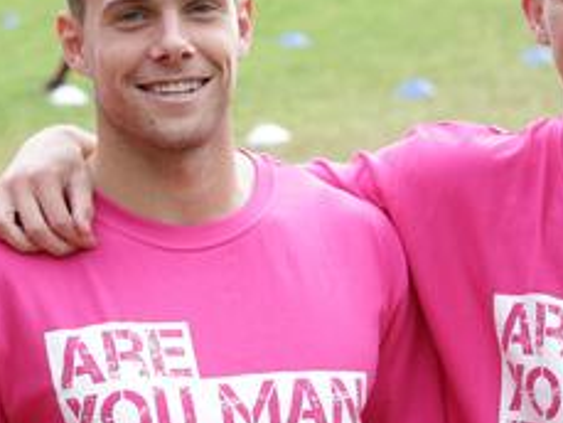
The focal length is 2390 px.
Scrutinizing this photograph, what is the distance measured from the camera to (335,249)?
13.2ft

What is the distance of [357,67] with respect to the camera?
16379 mm

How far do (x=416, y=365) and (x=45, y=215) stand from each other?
695mm

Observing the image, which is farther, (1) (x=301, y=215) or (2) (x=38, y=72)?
(2) (x=38, y=72)

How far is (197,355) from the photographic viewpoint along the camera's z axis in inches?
152

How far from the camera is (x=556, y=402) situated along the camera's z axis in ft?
12.8

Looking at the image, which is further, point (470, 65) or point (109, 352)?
point (470, 65)

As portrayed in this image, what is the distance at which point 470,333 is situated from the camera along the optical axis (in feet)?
13.2

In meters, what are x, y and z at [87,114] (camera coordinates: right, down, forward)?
(-1.22, -0.61, 14.97)

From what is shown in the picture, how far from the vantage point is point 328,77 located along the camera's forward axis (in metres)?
16.0

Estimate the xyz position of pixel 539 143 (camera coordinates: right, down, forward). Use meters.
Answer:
(0.44, -0.11, 4.09)

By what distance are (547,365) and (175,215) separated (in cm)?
66

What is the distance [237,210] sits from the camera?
157 inches

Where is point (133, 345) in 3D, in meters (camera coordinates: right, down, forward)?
(-0.24, 0.22, 3.84)

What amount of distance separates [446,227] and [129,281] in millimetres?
572

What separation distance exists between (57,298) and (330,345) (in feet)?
1.48

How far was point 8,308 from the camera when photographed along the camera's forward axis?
3876 millimetres

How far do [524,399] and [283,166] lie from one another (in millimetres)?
590

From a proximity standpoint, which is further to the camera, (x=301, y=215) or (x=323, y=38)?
(x=323, y=38)

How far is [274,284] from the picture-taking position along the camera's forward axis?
12.9 feet

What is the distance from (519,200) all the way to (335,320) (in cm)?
38
